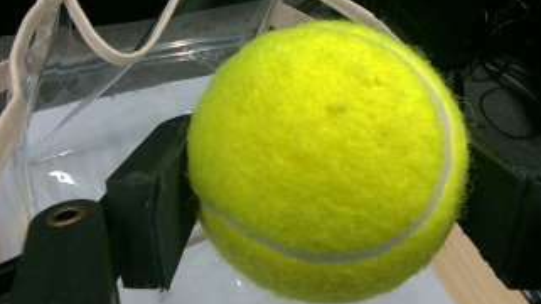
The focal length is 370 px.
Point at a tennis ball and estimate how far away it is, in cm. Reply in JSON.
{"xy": [327, 147], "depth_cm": 6.9}
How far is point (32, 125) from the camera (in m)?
0.374
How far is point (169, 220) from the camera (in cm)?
7.4
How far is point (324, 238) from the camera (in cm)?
6.8
